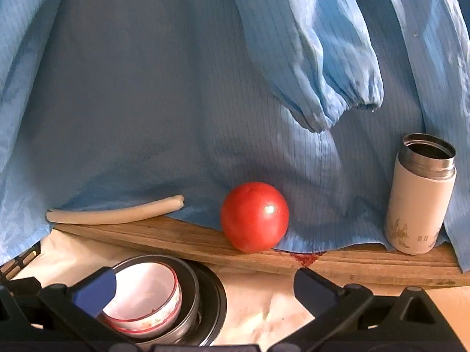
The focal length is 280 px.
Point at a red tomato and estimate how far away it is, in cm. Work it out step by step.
Pixel: (254, 218)
Opposite edges: (245, 183), (263, 250)
Apparent size = √((263 - 245)² + (250 - 183)²) = 69 px
True size ≈ 6.7 cm
Distance = focal length · true size / apparent size = 280 · 6.7 / 69 = 27.2 cm
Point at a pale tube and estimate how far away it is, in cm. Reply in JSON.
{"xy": [116, 214], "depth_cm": 36.1}
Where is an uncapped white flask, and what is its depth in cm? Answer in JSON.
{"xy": [421, 201], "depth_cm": 18.9}
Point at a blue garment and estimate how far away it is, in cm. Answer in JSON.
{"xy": [142, 100], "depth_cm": 30.2}
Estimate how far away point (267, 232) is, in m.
0.251
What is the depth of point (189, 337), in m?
0.236
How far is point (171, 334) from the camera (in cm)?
22.4
